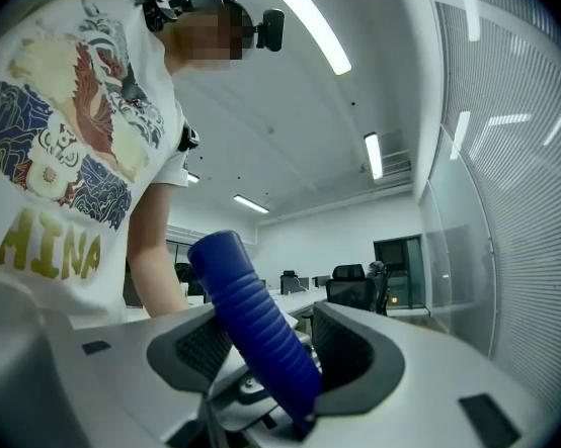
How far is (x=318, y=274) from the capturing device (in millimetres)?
4241

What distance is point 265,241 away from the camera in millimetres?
5605

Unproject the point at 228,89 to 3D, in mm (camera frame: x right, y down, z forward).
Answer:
(-789, -2118, 1867)

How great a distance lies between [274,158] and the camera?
3275 millimetres

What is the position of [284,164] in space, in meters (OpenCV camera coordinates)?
(0.087, -1.361, 3.353)

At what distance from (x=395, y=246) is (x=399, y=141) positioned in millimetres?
2484

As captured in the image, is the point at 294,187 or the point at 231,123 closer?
the point at 231,123

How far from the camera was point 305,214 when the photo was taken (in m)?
4.749

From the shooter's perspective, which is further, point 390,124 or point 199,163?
point 199,163

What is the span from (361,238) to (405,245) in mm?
1153

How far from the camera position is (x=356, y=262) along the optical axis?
3.725m

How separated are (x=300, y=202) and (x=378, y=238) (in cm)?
256.1

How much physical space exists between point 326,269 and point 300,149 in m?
3.202

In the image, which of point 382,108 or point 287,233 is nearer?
point 382,108

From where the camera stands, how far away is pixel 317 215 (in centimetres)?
462.3

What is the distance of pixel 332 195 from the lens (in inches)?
172.46

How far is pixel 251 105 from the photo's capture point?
7.185 ft

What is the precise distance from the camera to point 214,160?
3.249 metres

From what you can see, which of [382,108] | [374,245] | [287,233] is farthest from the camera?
[287,233]

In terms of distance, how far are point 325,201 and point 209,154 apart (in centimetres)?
340.5

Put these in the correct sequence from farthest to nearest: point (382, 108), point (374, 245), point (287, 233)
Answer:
1. point (287, 233)
2. point (374, 245)
3. point (382, 108)

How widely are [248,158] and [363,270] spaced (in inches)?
123.49

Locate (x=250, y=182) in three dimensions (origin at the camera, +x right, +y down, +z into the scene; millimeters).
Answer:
(-824, -1160, 4120)
